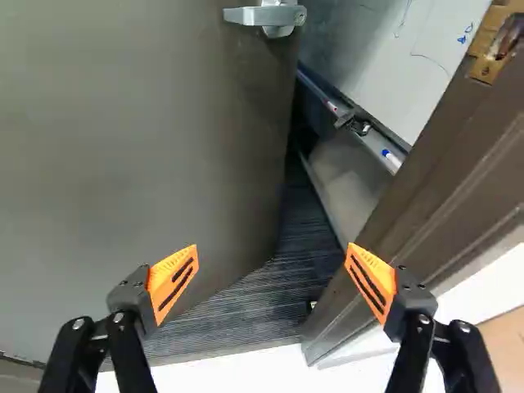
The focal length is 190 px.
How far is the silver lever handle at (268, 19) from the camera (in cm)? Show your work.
Physical span: about 14.1 cm
Edges: (224, 19), (305, 19)
Span in the image = 305 - 224 = 81 px
Distance = focal length * physical span / span in the image = 190 * 14.1 / 81 = 33.1 cm
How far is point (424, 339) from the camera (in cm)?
9.3
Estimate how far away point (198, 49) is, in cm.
34.3
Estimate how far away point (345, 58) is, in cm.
92.8
